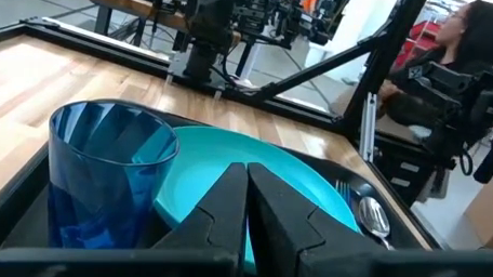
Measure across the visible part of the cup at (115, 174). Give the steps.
Physical span: about 7.6 cm
Edges: (50, 173), (166, 176)
Apparent span = sqrt((166 - 50)^2 + (176 - 173)^2) = 116 px
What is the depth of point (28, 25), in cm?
72.4
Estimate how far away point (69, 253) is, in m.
0.035
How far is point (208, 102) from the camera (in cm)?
72.1
